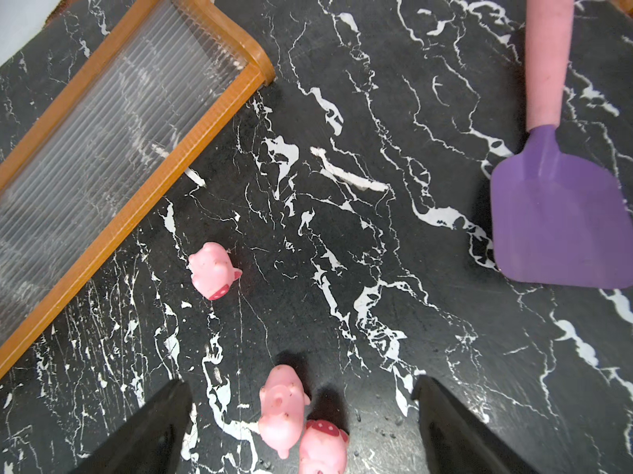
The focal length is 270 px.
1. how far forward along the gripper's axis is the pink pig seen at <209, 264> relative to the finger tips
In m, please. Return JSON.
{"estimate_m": 0.117}
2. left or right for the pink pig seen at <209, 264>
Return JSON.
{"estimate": "left"}
